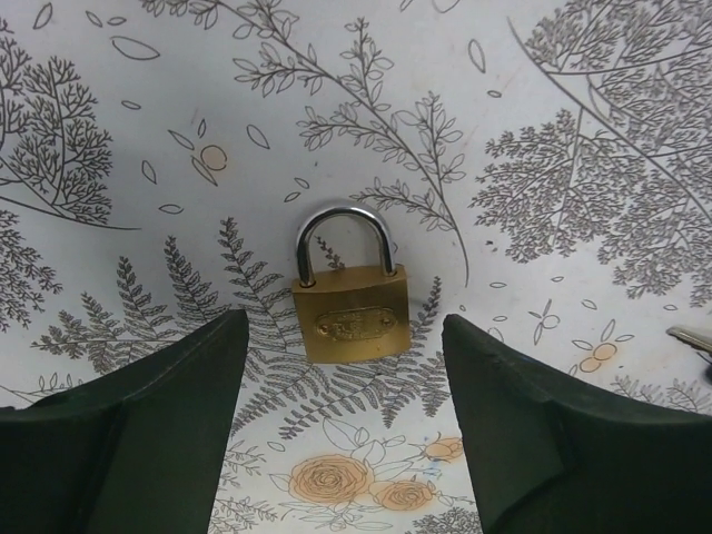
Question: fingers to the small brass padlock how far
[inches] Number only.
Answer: 0.5

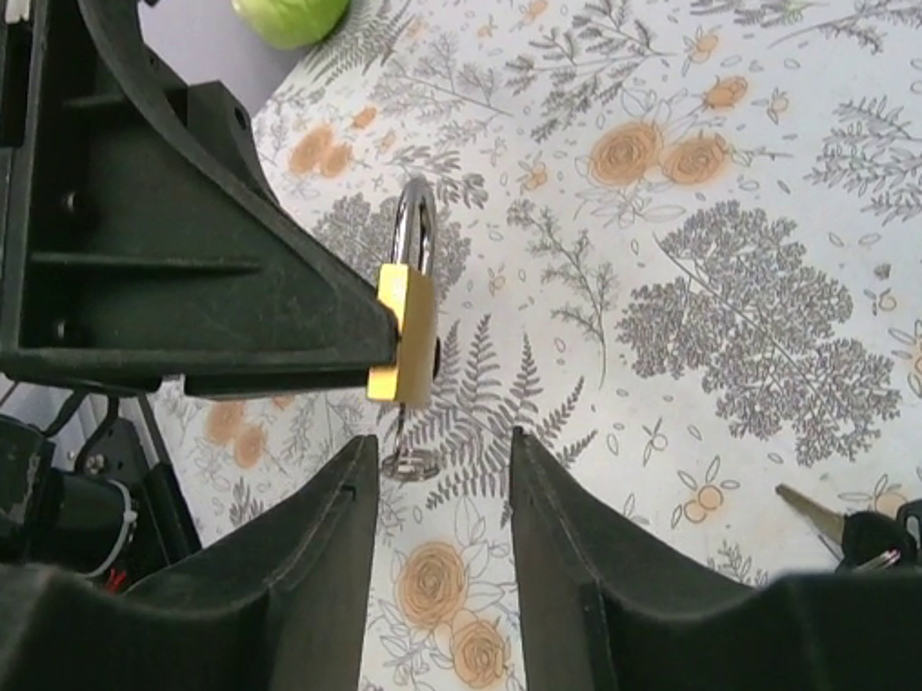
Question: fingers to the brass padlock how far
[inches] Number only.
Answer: 1.5

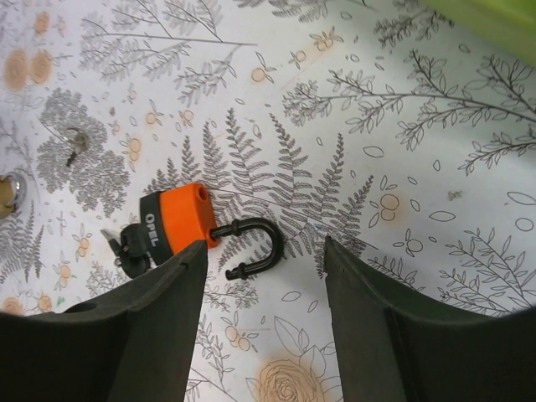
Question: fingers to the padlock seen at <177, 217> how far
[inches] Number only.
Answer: 2.8

